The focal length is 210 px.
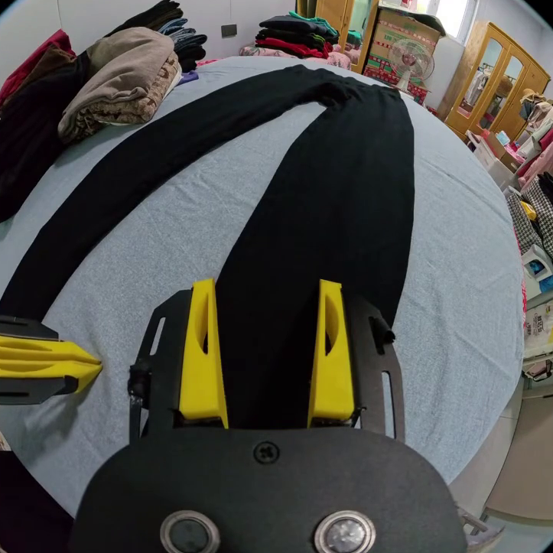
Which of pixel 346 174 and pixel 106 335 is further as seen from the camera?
pixel 346 174

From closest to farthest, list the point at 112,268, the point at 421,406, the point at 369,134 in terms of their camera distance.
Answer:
the point at 421,406 < the point at 112,268 < the point at 369,134

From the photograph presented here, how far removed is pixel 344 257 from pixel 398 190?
9.8cm

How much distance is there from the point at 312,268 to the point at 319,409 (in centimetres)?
9.5

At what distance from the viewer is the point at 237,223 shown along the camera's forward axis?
6.12 inches

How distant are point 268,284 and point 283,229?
0.045 meters

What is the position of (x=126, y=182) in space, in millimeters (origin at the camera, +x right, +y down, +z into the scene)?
(-154, -100, 177)

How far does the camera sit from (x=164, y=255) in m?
0.146

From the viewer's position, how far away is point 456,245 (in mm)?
144

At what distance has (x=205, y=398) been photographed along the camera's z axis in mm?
60

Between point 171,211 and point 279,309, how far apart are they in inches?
4.84

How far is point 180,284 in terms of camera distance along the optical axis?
0.138m

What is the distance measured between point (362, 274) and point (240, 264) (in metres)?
0.083

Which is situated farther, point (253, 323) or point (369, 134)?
point (369, 134)

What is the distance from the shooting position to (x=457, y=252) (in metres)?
0.141

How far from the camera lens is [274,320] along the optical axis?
12.6 cm

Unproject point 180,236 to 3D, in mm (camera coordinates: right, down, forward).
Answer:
(-74, -31, 152)

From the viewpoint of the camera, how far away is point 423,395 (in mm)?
103

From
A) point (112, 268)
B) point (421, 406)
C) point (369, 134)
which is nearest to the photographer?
point (421, 406)

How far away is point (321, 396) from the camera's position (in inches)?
2.41

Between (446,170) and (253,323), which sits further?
(446,170)

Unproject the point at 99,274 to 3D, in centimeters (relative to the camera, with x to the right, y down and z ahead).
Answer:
(-14.8, -0.4, 14.2)

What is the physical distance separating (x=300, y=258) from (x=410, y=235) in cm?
9.4
